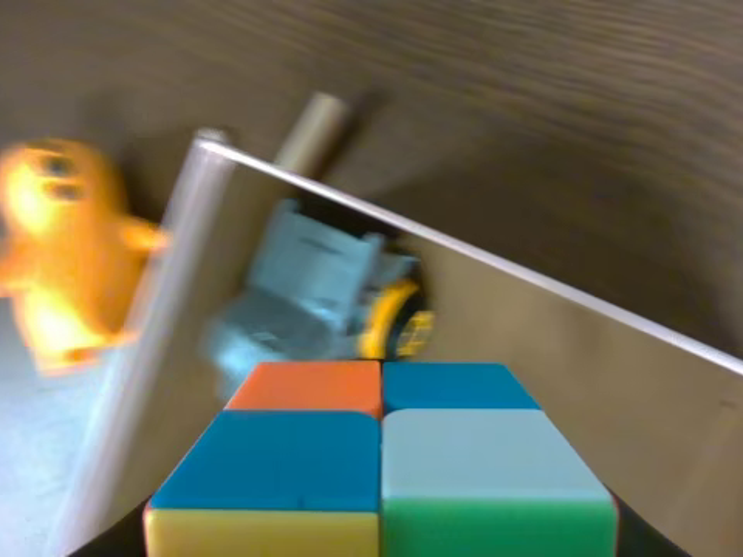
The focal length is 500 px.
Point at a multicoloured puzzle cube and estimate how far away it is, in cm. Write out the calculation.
Position in the image: (452, 480)
Opposite edges: (184, 458), (579, 458)
Size in pixels = 579 − 184 = 395 px
Real size ≈ 5.2 cm
Distance from the camera = focal length × real size ÷ size in pixels = 500 × 5.2 ÷ 395 = 6.6 cm
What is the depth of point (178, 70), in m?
0.32
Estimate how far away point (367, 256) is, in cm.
17.8
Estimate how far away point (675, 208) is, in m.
0.19
